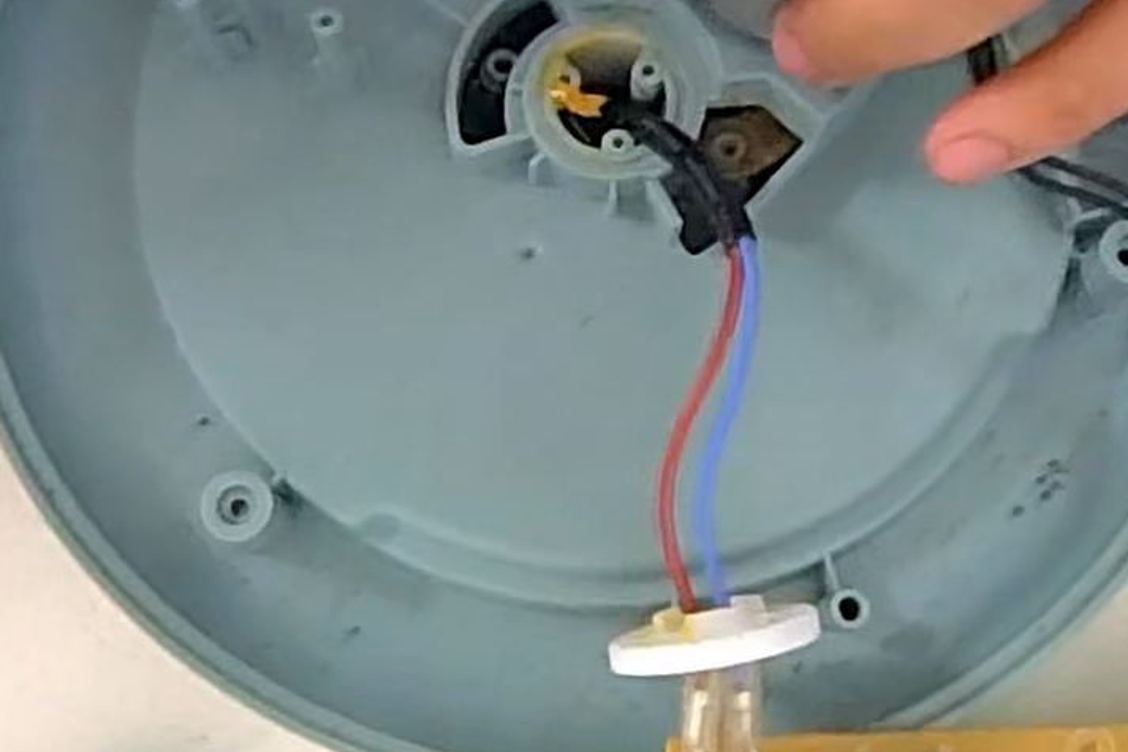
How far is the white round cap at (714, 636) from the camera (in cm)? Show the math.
Endpoints: (607, 655), (820, 619)
Physical size ≈ 3.5 cm
Apparent size = sqrt((820 - 607)^2 + (655 - 619)^2) = 216 px
Focal length ≈ 1230 px
Distance = focal length * physical size / apparent size = 1230 * 3.5 / 216 = 19.9 cm
